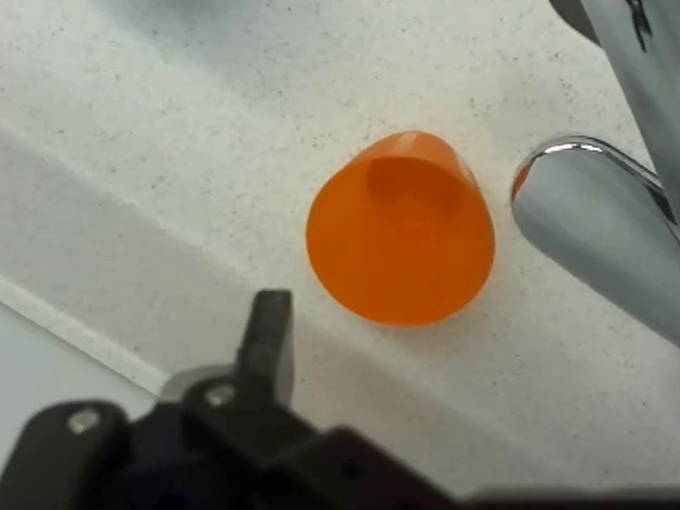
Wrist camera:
Quick check: how far is the spot at <669, 77> from the orange cup at <402, 240>? Use centimetres. Reply in plain English. -> The distance is about 17.5 cm.
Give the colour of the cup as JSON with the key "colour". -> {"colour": "orange"}
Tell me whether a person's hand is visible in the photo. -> No, there is no person's hand in view.
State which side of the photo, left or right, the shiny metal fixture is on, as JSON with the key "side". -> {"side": "right"}
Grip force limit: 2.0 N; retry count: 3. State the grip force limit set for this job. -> 2.0 N
Along the optical axis, what's the offset from the spot at <669, 77> to the spot at pixel <339, 214>? Use centimetres. Reply in plain English. -> 12.4 cm, approximately.
Work out how far the spot at pixel <446, 16> is from the spot at pixel <200, 440>. Use centimetres. Reply in plain English. -> I get 28.9 cm.
